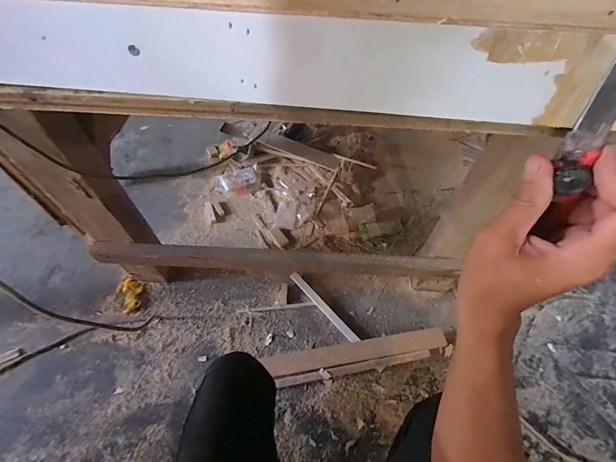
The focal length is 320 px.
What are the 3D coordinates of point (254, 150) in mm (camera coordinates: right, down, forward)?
(-215, -325, 1273)

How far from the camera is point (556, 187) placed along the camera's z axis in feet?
0.672

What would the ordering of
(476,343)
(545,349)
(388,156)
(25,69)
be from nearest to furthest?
(476,343)
(25,69)
(545,349)
(388,156)

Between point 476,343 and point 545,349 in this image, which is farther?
point 545,349

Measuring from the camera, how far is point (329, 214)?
113.1 centimetres

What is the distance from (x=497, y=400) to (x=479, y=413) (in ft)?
0.075

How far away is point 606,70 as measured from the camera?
0.161 meters

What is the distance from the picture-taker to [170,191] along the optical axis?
1.225 meters

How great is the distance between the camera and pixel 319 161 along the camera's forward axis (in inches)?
50.97

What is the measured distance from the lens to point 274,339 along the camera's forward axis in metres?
0.900

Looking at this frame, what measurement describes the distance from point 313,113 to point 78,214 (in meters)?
0.752

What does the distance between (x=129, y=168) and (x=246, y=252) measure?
860 mm

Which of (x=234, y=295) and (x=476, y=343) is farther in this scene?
(x=234, y=295)

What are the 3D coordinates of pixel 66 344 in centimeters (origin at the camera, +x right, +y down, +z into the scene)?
(-68.0, 32.1, 88.9)

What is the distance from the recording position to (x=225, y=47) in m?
0.175

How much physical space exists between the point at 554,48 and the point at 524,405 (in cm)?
94.5

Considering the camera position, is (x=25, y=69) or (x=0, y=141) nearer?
(x=25, y=69)

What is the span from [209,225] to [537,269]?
3.489 feet

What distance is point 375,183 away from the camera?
3.997 ft

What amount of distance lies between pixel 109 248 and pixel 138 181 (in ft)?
1.736

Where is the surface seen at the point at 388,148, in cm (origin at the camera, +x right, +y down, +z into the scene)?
(34.4, -35.3, 134.7)

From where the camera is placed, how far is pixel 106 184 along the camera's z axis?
0.677 meters

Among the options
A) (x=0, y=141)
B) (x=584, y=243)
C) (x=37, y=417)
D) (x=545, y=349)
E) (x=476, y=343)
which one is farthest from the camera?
(x=545, y=349)
